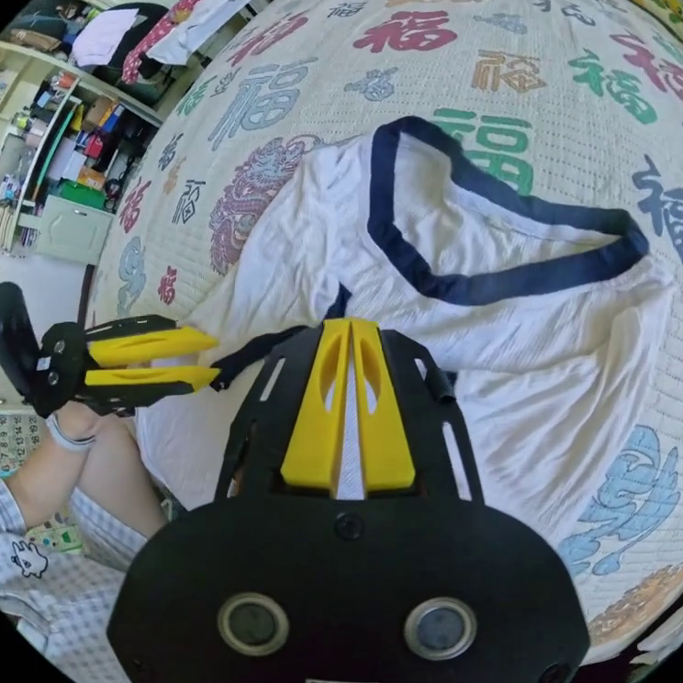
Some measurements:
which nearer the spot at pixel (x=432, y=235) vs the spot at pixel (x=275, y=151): The spot at pixel (x=432, y=235)
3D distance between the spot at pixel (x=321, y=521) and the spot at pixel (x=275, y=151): 256 millimeters
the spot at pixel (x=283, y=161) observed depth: 184 millimeters
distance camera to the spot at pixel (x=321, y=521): 47 millimeters
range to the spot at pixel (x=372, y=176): 148 millimeters
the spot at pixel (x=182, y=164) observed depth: 256 millimeters
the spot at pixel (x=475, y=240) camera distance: 127 millimeters
